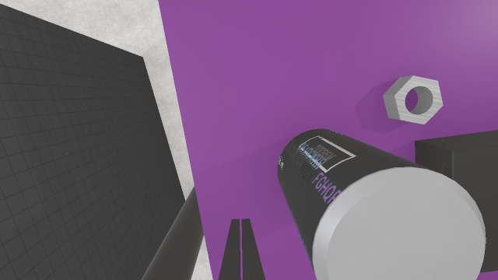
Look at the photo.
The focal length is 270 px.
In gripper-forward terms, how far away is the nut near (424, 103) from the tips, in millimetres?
104 millimetres
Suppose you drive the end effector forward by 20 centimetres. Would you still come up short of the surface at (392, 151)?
Nope
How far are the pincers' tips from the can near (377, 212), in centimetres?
5.1 centimetres
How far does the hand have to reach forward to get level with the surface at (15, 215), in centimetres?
23.6 centimetres
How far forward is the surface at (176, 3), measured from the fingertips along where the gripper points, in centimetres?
11.9 centimetres
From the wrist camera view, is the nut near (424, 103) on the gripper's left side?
Nope
